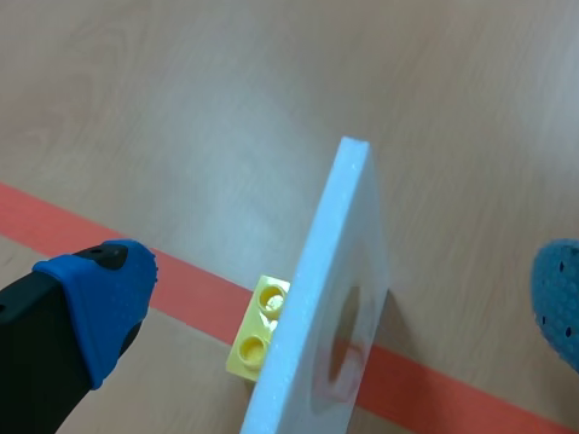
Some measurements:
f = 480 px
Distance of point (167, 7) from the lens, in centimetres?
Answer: 25.5 cm
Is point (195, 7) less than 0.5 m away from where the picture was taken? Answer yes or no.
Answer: yes
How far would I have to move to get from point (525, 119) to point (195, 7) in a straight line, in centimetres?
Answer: 17.1 cm
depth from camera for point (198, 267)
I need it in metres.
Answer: 0.183 m
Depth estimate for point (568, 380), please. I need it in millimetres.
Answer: 140 mm
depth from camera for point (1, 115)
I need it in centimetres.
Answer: 24.3 cm
